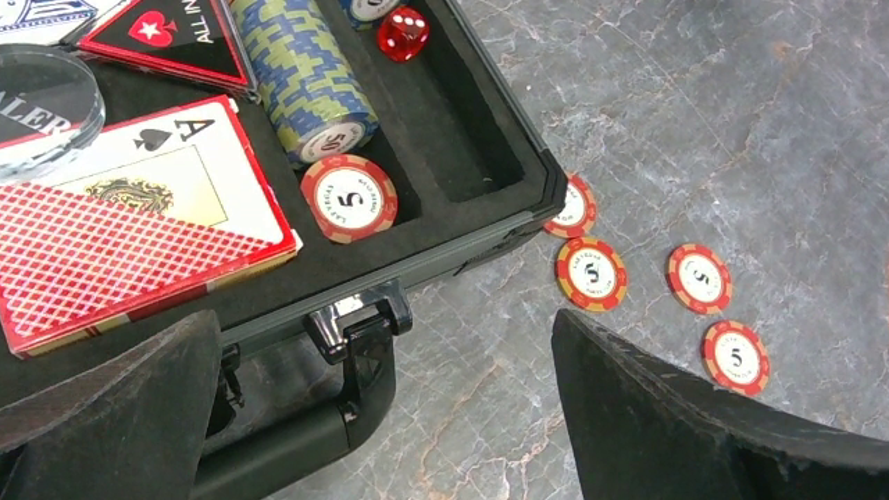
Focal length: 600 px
> Question for the scene: gripper goes 10 cm ahead in its facing direction — is the red die @ (403, 34) still beyond it? True or false?
true
> How far does the chip @ (591, 270) sit to either side of the jaws, in cm? Tell me briefly.
10.3 cm right, roughly.
> how far ahead along the gripper direction is the chip @ (591, 270)
Give it in cm. Tell me briefly.
Still 10.7 cm.
